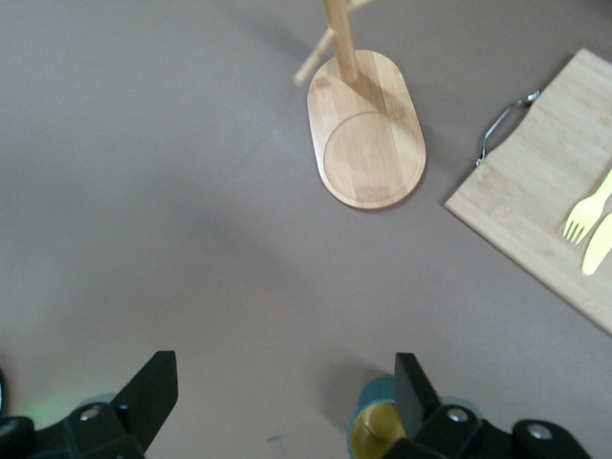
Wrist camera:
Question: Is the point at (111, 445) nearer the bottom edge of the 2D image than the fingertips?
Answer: yes

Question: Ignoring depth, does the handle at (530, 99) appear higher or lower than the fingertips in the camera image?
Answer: higher

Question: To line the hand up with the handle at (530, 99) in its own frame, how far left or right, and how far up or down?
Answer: right: 27.5 centimetres / up: 19.8 centimetres

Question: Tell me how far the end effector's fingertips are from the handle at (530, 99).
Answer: 45.0 centimetres

